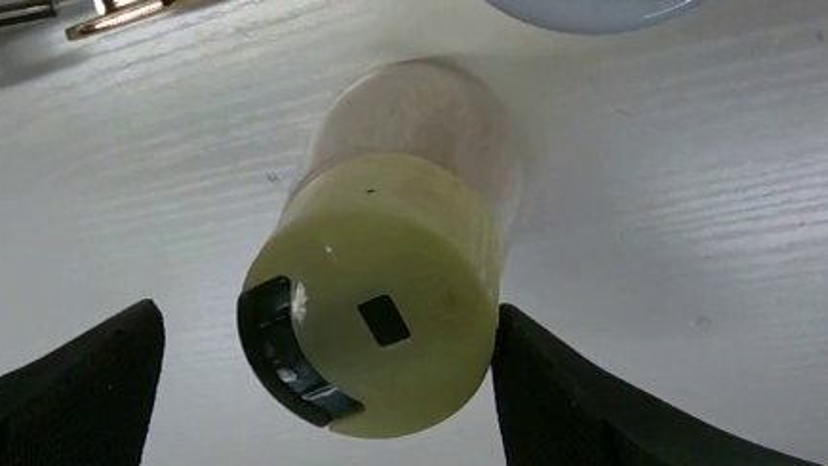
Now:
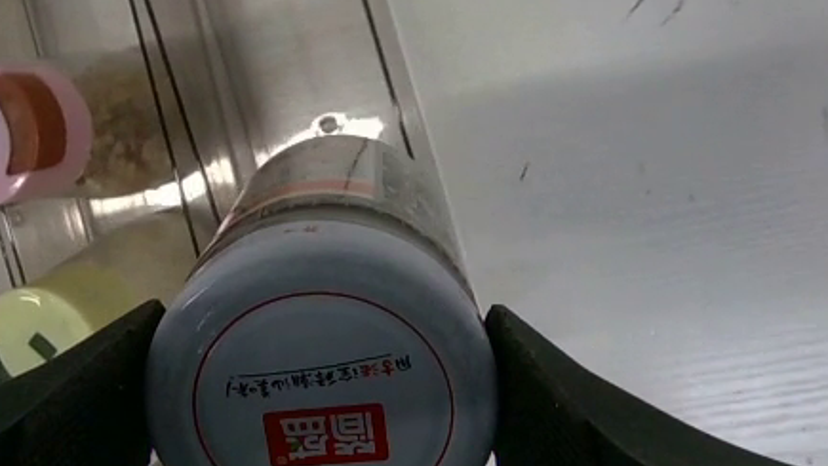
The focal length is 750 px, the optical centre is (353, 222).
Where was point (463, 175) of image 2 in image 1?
out of view
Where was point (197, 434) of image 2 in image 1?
moved
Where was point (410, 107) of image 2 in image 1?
out of view
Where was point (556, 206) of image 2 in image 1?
out of view
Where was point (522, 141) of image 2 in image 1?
out of view
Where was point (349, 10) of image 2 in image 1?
out of view
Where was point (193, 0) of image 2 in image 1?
out of view
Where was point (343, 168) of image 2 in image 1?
out of view
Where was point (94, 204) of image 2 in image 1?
out of view
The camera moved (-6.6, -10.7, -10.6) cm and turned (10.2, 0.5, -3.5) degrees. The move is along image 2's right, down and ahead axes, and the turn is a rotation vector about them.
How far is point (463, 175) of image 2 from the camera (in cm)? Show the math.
In image 1: out of view, so can't triangulate
Estimated depth ≈ 31.7 cm
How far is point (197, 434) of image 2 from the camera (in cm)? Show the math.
In image 1: it moved, so can't triangulate
Estimated depth ≈ 12.7 cm
